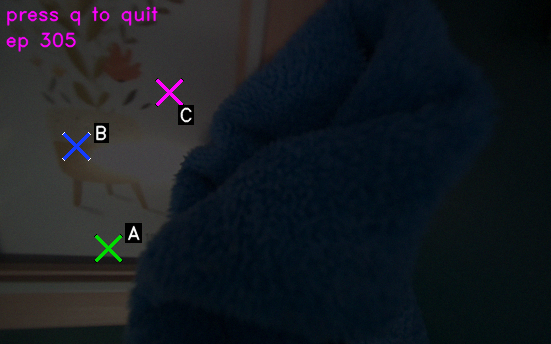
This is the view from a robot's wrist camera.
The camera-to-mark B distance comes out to eighty-two millimetres.
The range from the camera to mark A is one hundred four millimetres.
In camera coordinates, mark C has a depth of seventy-eight millimetres.
